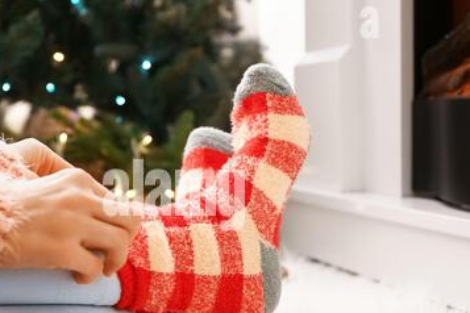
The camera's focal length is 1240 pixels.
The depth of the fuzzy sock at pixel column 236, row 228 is 1.200 metres.
